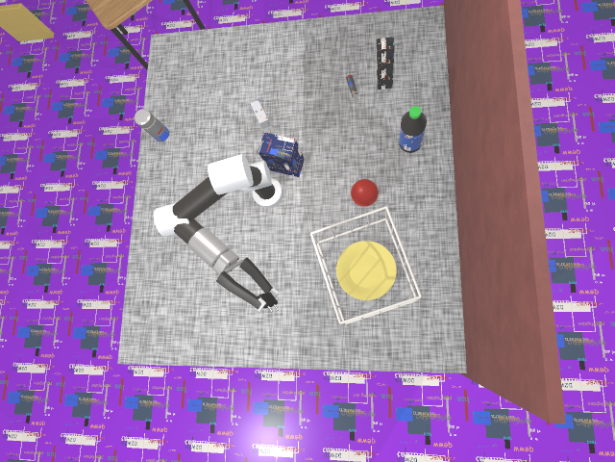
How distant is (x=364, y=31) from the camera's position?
56.56 inches

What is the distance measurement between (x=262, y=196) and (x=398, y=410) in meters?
1.24

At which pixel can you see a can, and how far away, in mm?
(151, 125), 1366 mm

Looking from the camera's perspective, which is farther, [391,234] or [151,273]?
[151,273]

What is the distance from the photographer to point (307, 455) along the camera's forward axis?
1987 millimetres

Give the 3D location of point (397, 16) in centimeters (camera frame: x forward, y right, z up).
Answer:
(142.9, 29.1, 69.3)

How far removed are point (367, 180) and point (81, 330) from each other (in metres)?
1.83

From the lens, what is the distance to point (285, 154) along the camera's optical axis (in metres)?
1.22

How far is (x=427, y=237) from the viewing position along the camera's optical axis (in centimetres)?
126.0

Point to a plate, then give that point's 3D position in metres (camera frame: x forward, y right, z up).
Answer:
[366, 270], at (1.263, 0.169, -0.114)

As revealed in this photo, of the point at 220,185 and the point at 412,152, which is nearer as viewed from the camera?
the point at 220,185

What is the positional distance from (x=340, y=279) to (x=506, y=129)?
637 millimetres

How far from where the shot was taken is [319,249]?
1296 millimetres

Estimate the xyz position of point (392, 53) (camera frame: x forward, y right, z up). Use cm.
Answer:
(120.3, 23.2, 48.4)

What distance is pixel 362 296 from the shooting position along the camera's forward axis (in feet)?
4.05

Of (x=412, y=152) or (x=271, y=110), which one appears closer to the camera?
(x=412, y=152)

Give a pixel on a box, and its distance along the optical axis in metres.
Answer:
(282, 154), 1.223 metres

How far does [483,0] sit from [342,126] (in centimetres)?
56.0

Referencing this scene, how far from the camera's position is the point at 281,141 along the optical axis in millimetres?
1233

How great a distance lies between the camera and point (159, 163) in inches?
57.23
